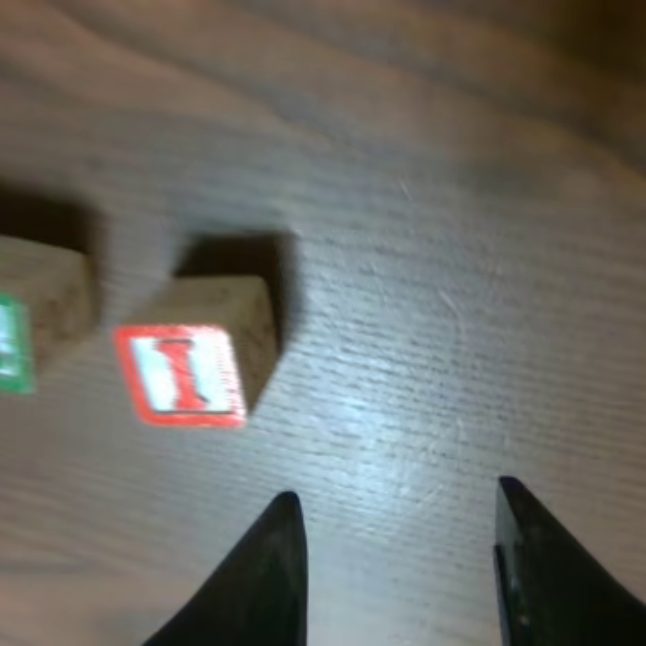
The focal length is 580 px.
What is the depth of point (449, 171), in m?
0.142
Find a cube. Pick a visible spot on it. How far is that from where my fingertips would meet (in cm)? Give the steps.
Where the fingertips would meet: at (380, 534), depth ≈ 9.5 cm
Cube: at (198, 340), depth ≈ 13.7 cm
Ahead = object depth - fingertip depth = 13.7 - 9.5 = 4.2 cm
Right of the fingertips ≈ -4.3 cm
Down from the fingertips ≈ -3.0 cm
Straight-line distance = √(ahead² + right² + down²) = √(4.2² + (-4.3)² + (-3.0)²) = 6.7 cm
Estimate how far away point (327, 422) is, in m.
0.182
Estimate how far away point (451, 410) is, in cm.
17.3
